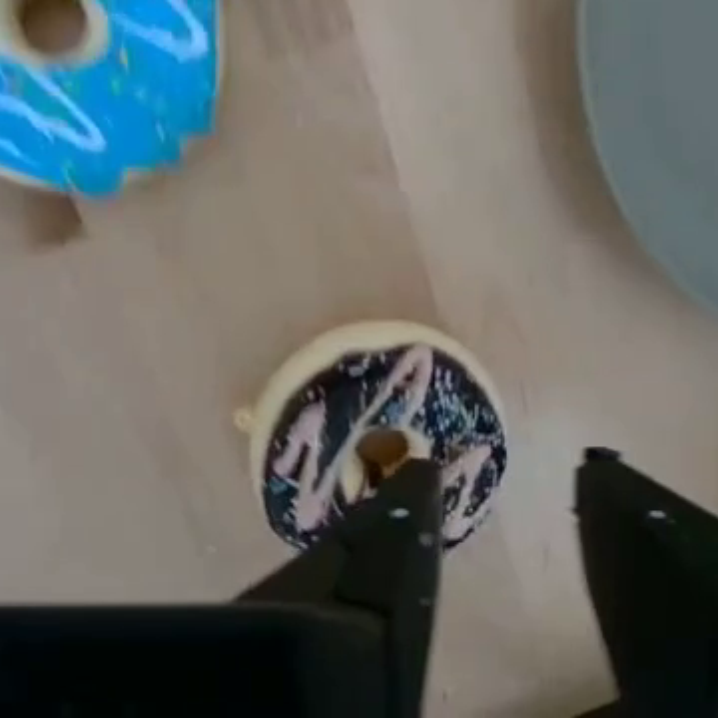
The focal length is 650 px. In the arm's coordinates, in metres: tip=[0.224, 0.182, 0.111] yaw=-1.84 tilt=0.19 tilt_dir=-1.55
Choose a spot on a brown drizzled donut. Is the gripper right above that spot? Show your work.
Brown drizzled donut: at (381, 449)
Where the gripper would land: (414, 308)
Gap right in the picture ≈ -0.014 m
Gap up in the picture ≈ -0.045 m
Picture right, in the arm's axes = (cos(yaw), sin(yaw)) = (cos(-1.84), sin(-1.84)) = (-0.266, -0.964)
Picture up, in the arm's axes = (-sin(yaw), cos(yaw)) = (0.964, -0.266)
Move = gap right * picture right + gap up * picture up = -0.014 * (-0.266, -0.964) + (-0.045) * (0.964, -0.266) = (-0.040, 0.025) m
New position = tip + move = (0.224, 0.182) + (-0.040, 0.025) = (0.184, 0.207) m
Length of the move = sqrt((-0.040)^2 + 0.025^2) = 0.047 m
Lined up (within 0.02 m)? 0.047 >= 0.02, so no
